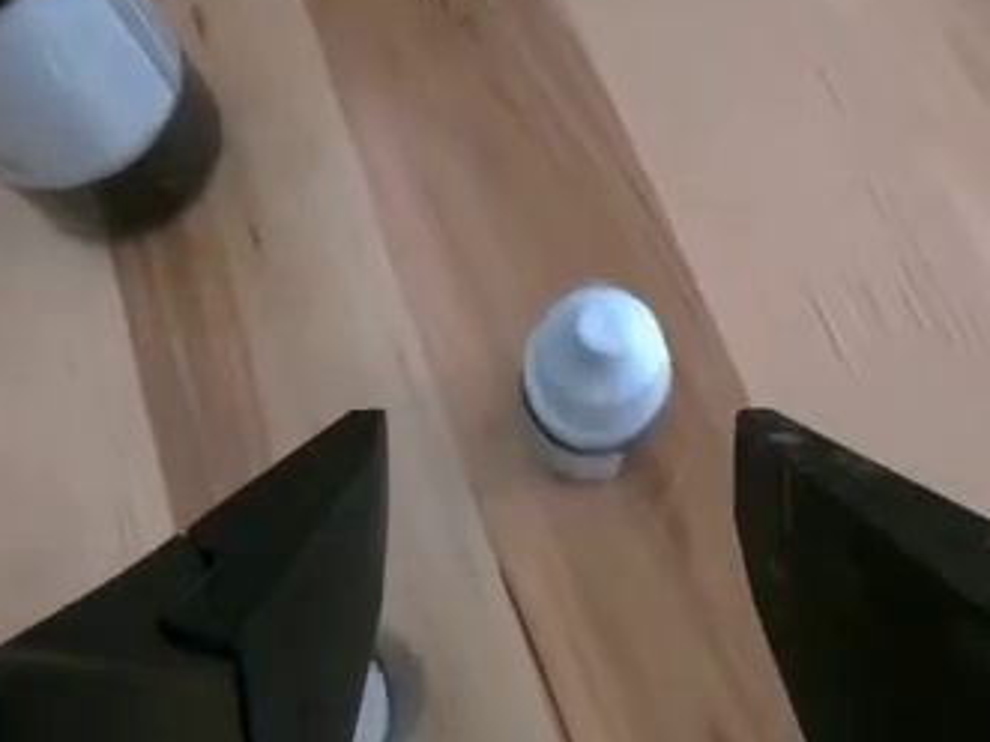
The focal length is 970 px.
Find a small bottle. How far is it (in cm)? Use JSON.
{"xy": [599, 351], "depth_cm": 10.7}
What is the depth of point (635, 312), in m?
0.110
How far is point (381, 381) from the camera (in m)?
0.151
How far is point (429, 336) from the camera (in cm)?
15.3
